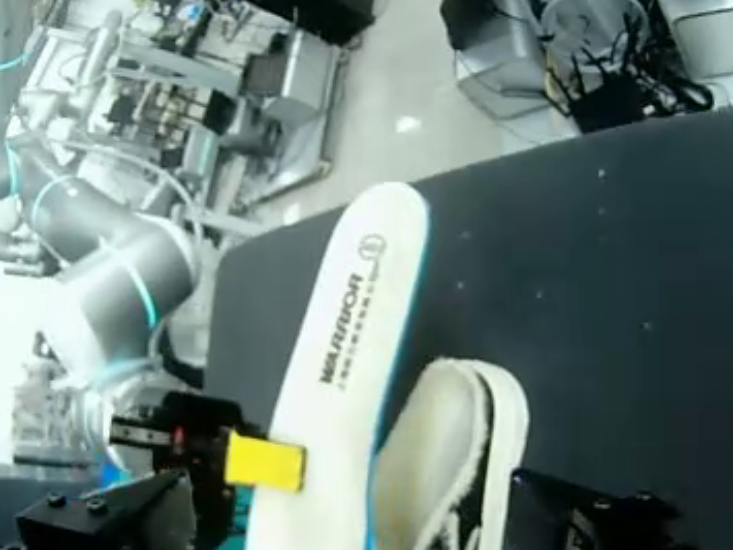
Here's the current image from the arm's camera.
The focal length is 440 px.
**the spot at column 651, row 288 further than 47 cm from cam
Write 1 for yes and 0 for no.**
0

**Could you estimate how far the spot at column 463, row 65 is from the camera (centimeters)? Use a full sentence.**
The camera is separated from the spot at column 463, row 65 by 99.8 cm.

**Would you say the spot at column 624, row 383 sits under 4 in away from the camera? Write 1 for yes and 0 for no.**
0

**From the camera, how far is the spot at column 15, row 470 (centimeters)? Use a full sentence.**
The range from the camera to the spot at column 15, row 470 is 120.6 cm.

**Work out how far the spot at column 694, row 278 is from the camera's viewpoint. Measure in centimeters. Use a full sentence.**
Relative to the camera, the spot at column 694, row 278 sits at a depth of 21.0 cm.

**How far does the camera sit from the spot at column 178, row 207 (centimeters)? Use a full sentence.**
The spot at column 178, row 207 has a depth from the camera of 129.4 cm.

